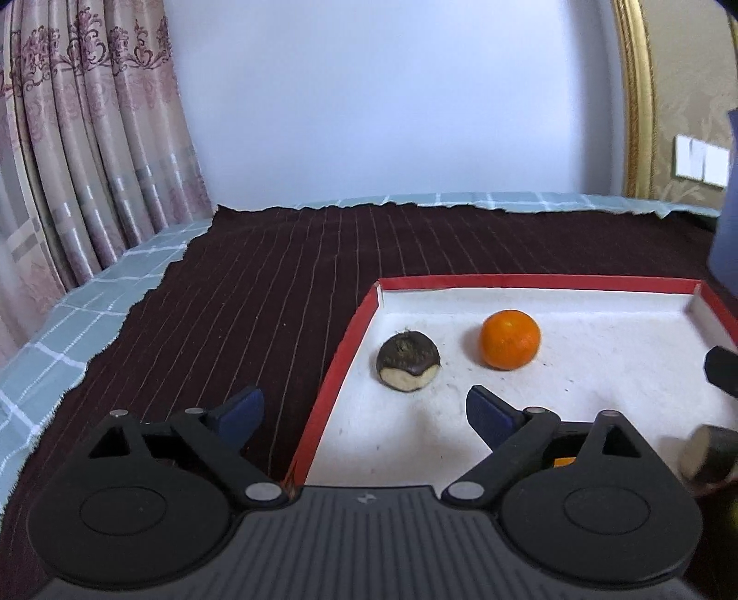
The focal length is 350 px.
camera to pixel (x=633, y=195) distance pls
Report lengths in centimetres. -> 54.4 centimetres.
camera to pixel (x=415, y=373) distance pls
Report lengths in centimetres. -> 21.1 centimetres.
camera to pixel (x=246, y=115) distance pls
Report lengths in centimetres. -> 84.9 centimetres.
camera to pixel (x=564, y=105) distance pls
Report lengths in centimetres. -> 58.9 centimetres.
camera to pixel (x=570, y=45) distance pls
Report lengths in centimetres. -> 49.5 centimetres.
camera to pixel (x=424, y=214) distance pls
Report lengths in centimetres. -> 48.7 centimetres.
